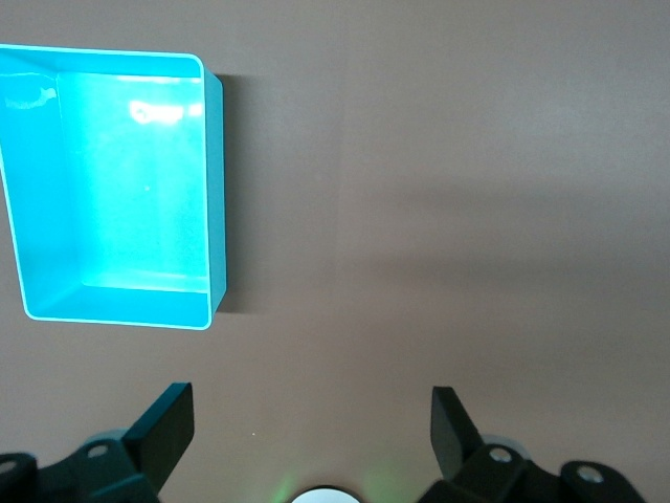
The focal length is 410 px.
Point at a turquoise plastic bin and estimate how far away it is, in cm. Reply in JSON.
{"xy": [112, 133], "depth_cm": 54.7}
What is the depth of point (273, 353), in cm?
62.4
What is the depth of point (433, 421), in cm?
14.6
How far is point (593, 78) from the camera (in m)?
0.52
